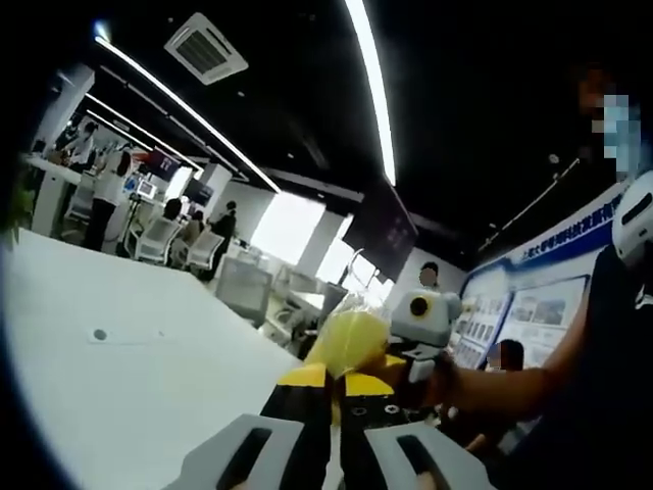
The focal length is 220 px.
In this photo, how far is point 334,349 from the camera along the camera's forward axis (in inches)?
4.58

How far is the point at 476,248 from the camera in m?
3.25

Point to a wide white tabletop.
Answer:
[122,388]

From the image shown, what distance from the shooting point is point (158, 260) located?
1.74 metres

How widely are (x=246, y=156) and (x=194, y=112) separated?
5.002ft

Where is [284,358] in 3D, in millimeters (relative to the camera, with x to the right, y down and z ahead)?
(-208, 366, 766)

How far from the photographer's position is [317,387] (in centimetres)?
8.7

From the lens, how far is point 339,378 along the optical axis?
4.17 inches

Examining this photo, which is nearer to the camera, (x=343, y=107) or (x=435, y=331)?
(x=435, y=331)

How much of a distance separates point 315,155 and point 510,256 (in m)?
3.32

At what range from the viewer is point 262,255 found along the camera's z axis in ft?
15.07

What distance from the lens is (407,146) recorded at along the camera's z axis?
219.8cm

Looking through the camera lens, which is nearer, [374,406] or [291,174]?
[374,406]

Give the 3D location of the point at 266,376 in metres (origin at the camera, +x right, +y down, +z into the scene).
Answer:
(-0.224, 0.352, 0.591)

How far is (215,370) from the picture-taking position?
473mm

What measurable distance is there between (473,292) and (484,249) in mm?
783

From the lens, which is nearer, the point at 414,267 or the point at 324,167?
the point at 324,167

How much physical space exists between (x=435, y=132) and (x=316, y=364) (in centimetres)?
242.4
